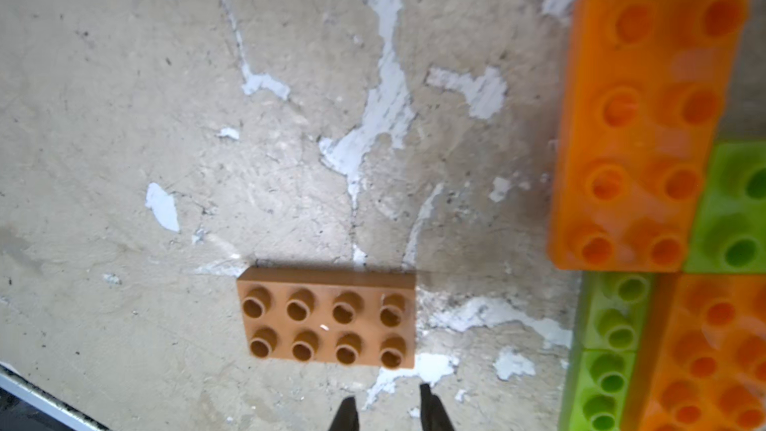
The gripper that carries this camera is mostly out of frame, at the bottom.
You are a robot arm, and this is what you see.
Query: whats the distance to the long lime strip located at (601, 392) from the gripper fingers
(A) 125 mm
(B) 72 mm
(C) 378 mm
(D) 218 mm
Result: (B) 72 mm
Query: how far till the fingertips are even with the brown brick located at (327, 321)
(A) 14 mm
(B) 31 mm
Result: (B) 31 mm
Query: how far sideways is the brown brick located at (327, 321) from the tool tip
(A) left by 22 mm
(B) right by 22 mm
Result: (A) left by 22 mm
